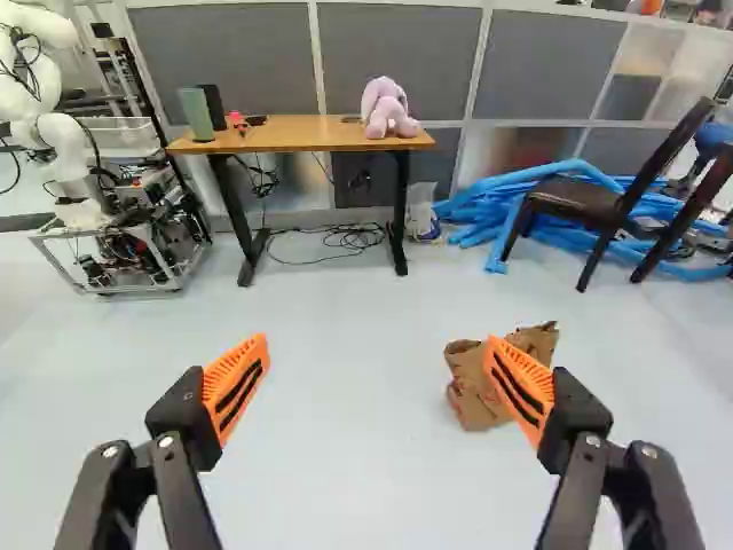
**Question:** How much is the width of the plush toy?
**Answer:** Around 0.199 m across.

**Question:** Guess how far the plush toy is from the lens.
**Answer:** About 1.114 m.

